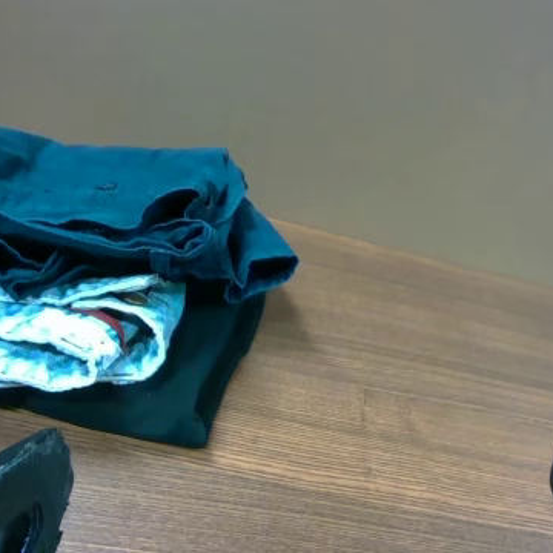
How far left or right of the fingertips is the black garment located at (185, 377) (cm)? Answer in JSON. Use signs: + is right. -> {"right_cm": -7.9}
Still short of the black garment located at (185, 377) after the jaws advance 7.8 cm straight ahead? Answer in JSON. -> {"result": true}
